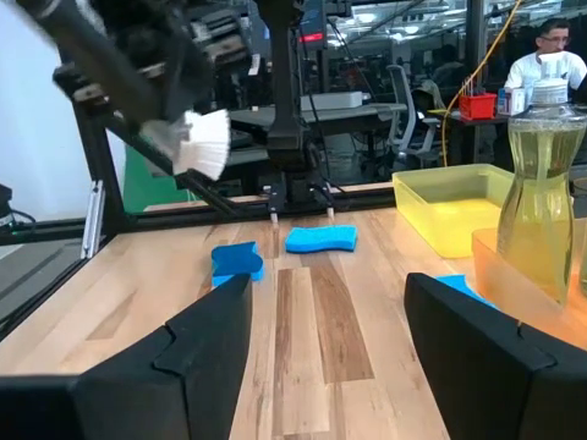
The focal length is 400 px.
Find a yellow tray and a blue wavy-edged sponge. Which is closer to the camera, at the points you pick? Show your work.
Yellow tray: at (449, 197), depth ≈ 75.9 cm
Blue wavy-edged sponge: at (236, 260), depth ≈ 56.8 cm
Comparison: 56.8 < 75.9
Answer: blue wavy-edged sponge
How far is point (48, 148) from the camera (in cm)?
321.5
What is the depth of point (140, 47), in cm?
33.2
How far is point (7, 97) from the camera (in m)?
2.918
